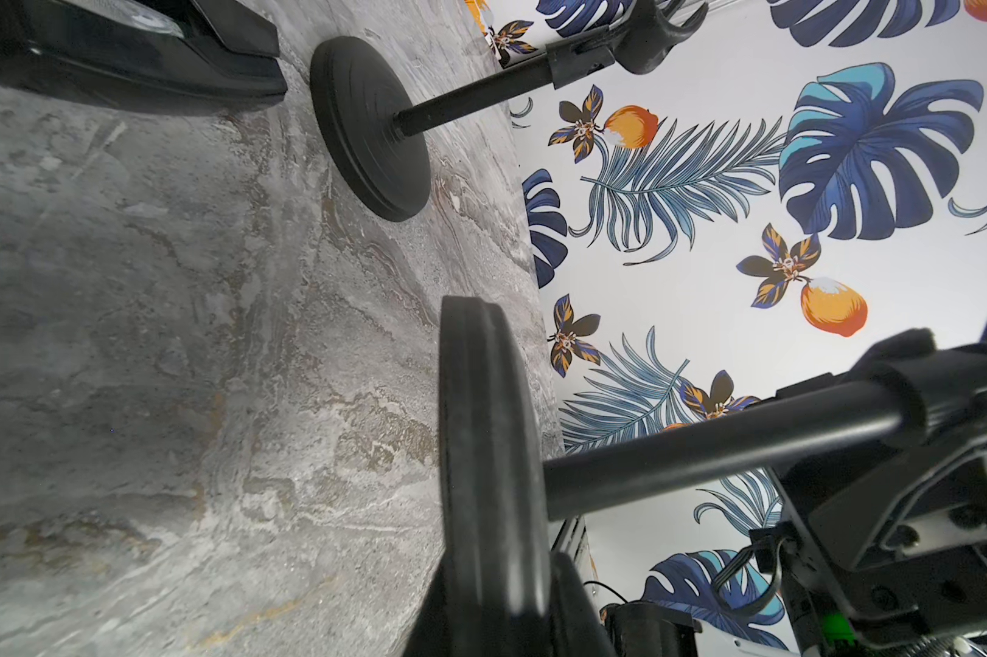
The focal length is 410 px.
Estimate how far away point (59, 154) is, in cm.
12.7
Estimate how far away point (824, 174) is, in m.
0.603
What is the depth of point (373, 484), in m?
0.236
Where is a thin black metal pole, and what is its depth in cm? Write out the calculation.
Position in the image: (530, 74)
Opposite edges: (397, 129), (550, 66)
Size in pixels = √((550 − 397)² + (129 − 66)²) = 165 px
Actual size ≈ 11.0 cm
Distance = focal length × actual size ÷ size in pixels = 410 × 11.0 ÷ 165 = 27.3 cm
